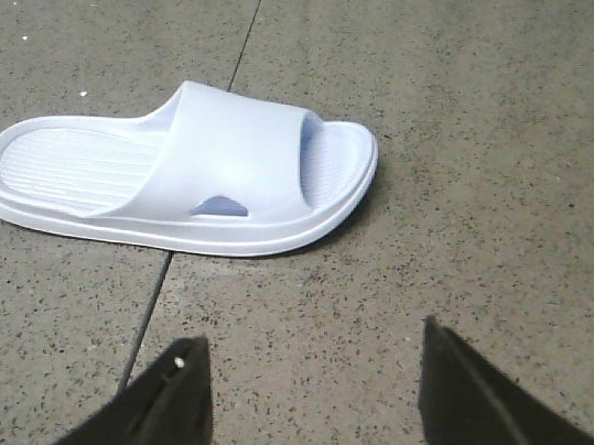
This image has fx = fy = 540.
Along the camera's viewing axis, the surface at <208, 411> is 11.2 centimeters out.
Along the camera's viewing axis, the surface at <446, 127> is 38.9 centimeters out.
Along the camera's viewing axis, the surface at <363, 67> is 44.1 centimeters out.
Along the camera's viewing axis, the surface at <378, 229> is 32.6 centimeters out.
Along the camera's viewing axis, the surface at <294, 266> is 30.9 centimeters out.
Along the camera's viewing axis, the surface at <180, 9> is 51.0 centimeters out.
